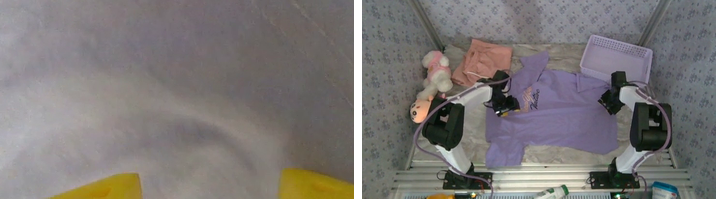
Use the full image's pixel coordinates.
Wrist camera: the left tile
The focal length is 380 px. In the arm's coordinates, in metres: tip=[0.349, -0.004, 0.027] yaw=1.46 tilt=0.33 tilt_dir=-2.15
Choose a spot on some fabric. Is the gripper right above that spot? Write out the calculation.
Fabric: at (137, 36)
Going straight down, the gripper lands at: (222, 162)
Error right in the image ≈ -0.023 m
Error up in the image ≈ 0.035 m
Image right, in the arm's axes = (cos(yaw), sin(yaw)) = (cos(1.46), sin(1.46)) = (0.111, 0.994)
Image up, in the arm's axes = (-sin(yaw), cos(yaw)) = (-0.994, 0.111)
Move = error right · image right + error up · image up = -0.023 · (0.111, 0.994) + 0.035 · (-0.994, 0.111) = (-0.037, -0.019) m
Target = tip + move = (0.349, -0.004) + (-0.037, -0.019) = (0.312, -0.023) m
Length of the move = √((-0.037)² + (-0.019)²) = 0.042 m
Lined up (within 0.02 m)? 0.042 ≥ 0.02, so no
